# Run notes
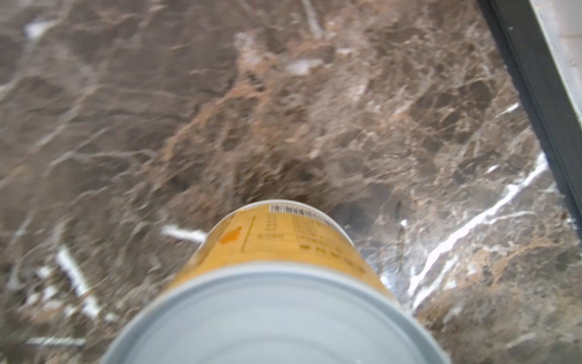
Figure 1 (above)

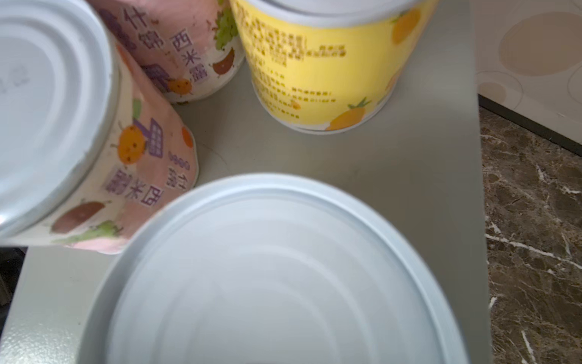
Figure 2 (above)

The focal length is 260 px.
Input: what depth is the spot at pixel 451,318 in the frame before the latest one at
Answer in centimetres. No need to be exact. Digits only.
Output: 14
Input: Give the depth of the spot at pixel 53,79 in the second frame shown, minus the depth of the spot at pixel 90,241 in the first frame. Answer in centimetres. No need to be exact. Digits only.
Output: -6
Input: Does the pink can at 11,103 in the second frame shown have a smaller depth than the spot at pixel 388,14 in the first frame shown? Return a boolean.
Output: True
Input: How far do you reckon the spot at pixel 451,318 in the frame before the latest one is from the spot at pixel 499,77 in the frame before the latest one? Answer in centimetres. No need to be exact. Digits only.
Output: 12
